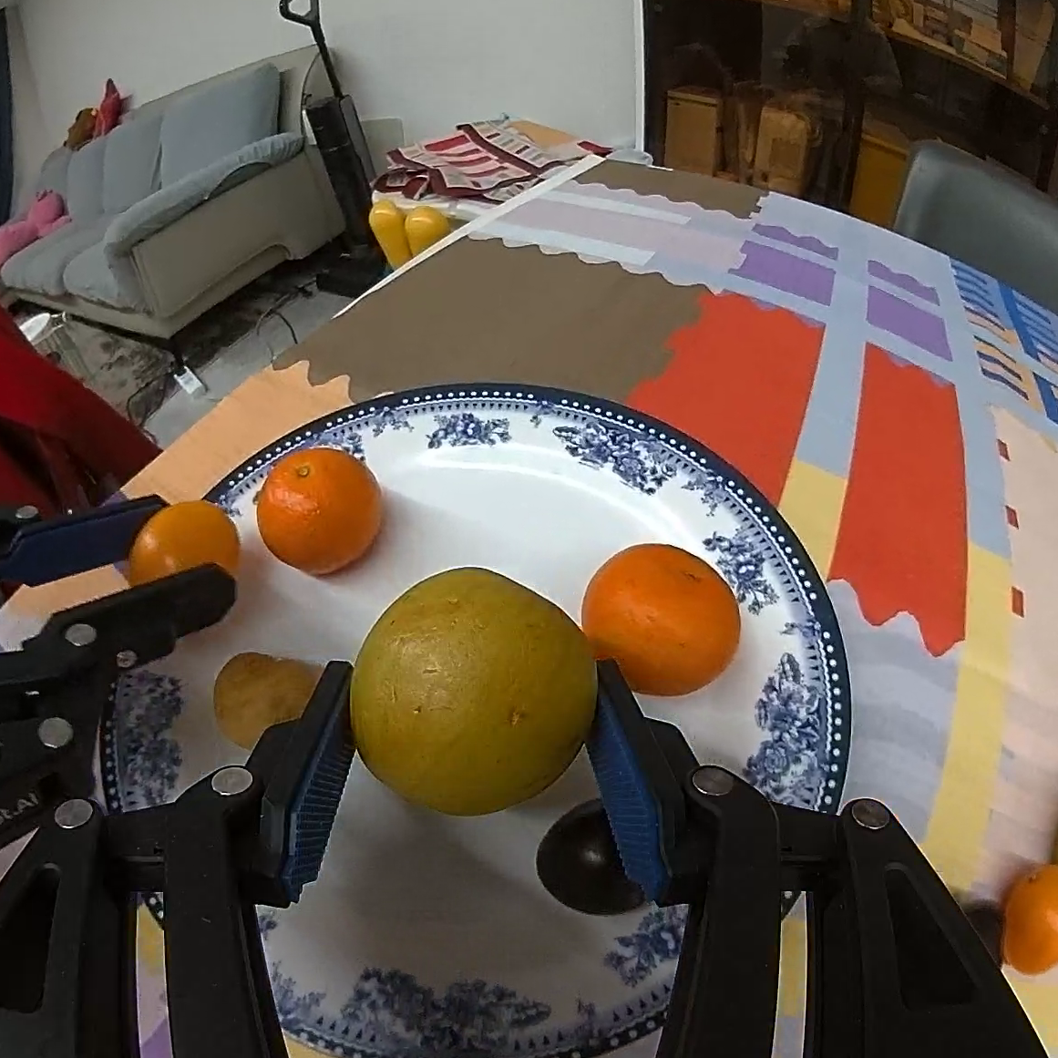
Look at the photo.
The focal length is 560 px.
From the camera's viewpoint, would 'go right of the large yellow-green fruit at pixel x=474, y=678' be a good hint for finding the small orange fruit at pixel x=662, y=612? Answer: yes
If this photo were printed on thin paper and viewed from the back against a light, which side would the red garment at pixel x=59, y=444 be on, left or right? Answer: right
